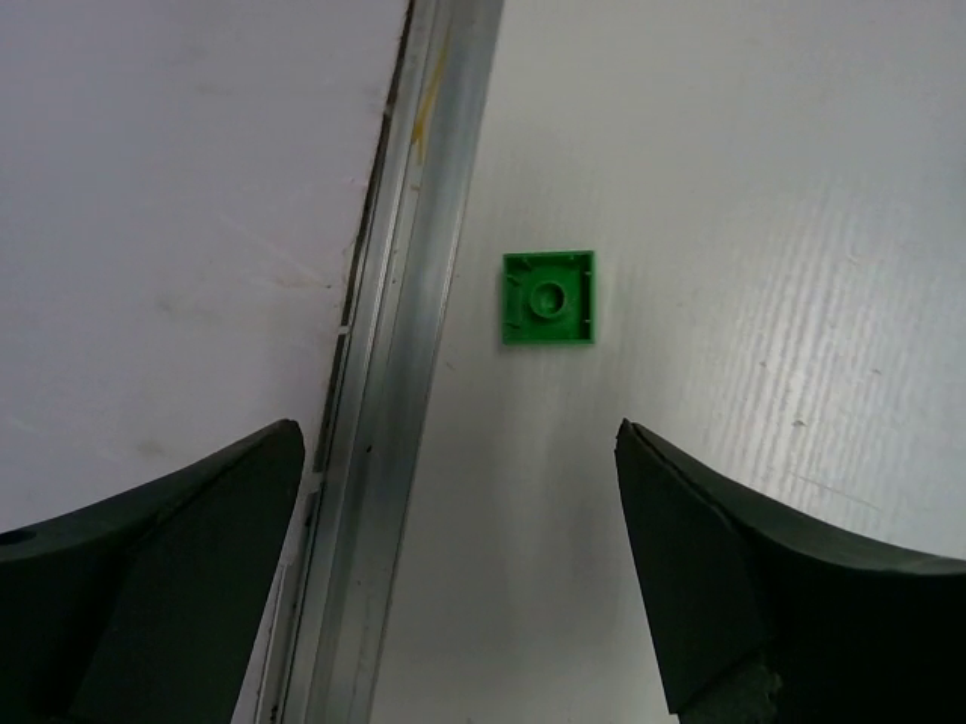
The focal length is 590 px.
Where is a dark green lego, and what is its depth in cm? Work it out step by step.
Location: (548, 285)
Opposite edges: (547, 252), (547, 343)
Apparent span = 343 - 252 = 91 px
True span: about 3.1 cm
Distance = focal length * true span / apparent span = 590 * 3.1 / 91 = 20.1 cm
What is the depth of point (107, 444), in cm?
26.7
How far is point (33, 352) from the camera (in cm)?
27.9
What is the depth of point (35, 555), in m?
0.07
